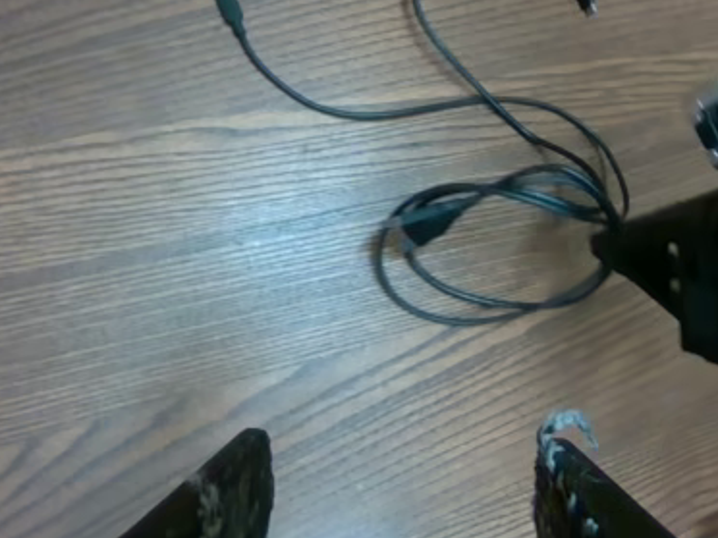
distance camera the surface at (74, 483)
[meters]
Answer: ~0.362 m
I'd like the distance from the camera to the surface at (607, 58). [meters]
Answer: ~0.465 m
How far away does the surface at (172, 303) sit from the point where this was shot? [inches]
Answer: ~15.1 in
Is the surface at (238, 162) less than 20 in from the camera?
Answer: yes
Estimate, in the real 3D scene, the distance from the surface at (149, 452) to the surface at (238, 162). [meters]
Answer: ~0.179 m
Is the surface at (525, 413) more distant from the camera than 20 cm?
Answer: yes
